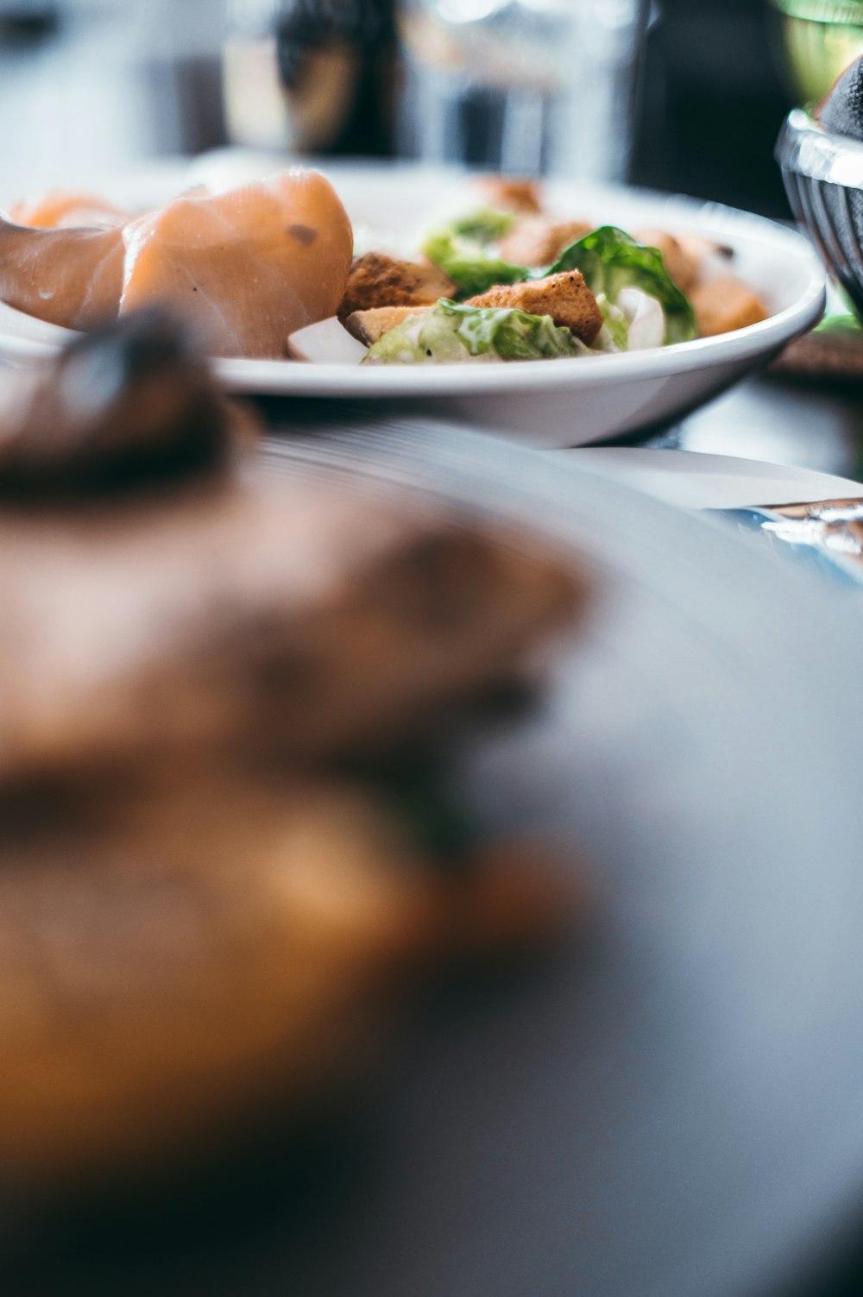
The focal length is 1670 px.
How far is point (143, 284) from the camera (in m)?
0.422
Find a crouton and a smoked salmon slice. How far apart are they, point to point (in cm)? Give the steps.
Crouton: pixel (551, 301), depth ≈ 45.8 cm
Smoked salmon slice: pixel (67, 210), depth ≈ 54.8 cm
Offset in the image plane ≈ 15.9 cm
Depth offset = 54.8 - 45.8 = 9.0 cm
Total distance = √(offset in the image plane² + depth offset²) = √(15.9² + 9.0²) = 18.3 cm
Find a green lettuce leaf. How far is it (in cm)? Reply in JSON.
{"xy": [471, 337], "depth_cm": 45.2}
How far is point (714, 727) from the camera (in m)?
0.260
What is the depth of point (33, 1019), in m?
0.231
